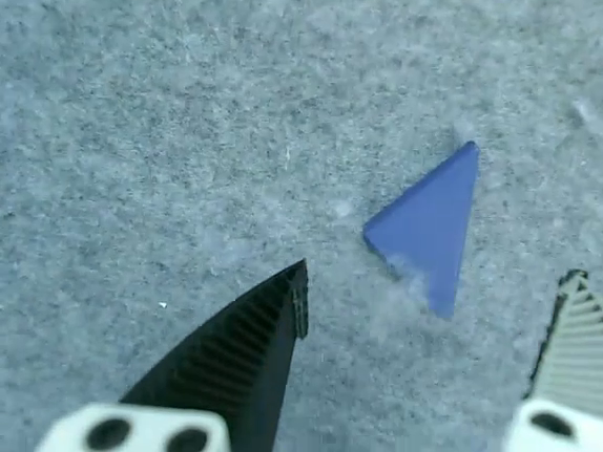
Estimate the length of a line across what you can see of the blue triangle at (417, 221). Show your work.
Real size ≈ 3.2 cm
Opposite edges: (376, 214), (467, 231)
Apparent size = sqrt((467 - 376)^2 + (231 - 214)^2) = 93 px
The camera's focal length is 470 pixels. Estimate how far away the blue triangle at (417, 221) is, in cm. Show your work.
Depth = focal length * real size / apparent size = 470 * 3.2 / 93 = 16.2 cm
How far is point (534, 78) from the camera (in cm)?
14.6
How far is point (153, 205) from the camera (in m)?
0.165
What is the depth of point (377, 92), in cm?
14.8
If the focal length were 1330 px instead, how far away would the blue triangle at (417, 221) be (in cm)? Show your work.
Depth = focal length * real size / apparent size = 1330 * 3.2 / 93 = 45.8 cm
